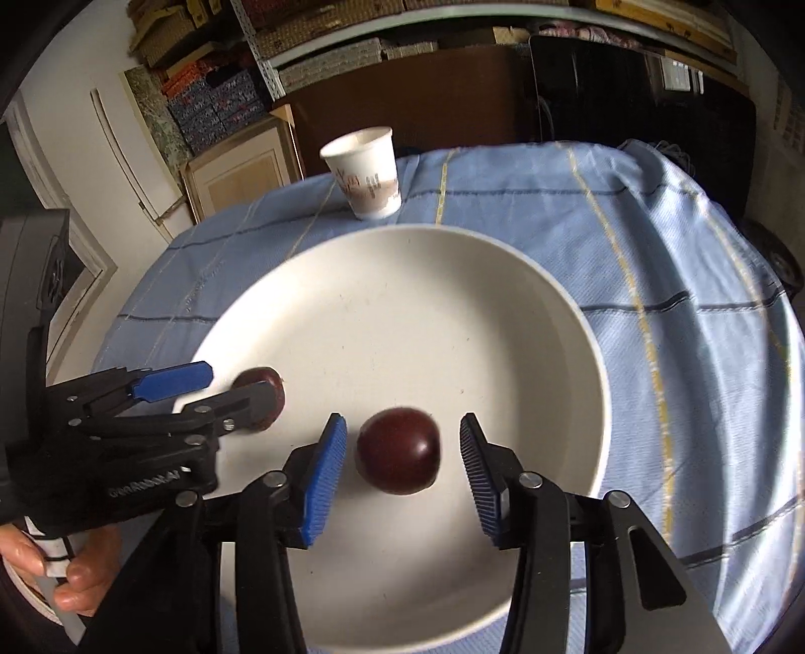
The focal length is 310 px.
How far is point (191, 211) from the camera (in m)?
1.192
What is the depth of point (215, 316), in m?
0.277
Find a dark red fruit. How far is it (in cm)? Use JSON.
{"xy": [398, 455], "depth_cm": 11.2}
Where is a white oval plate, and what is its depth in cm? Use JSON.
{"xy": [443, 321], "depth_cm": 19.5}
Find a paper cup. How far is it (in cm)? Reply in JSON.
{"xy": [361, 162], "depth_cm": 24.7}
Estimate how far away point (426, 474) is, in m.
0.114
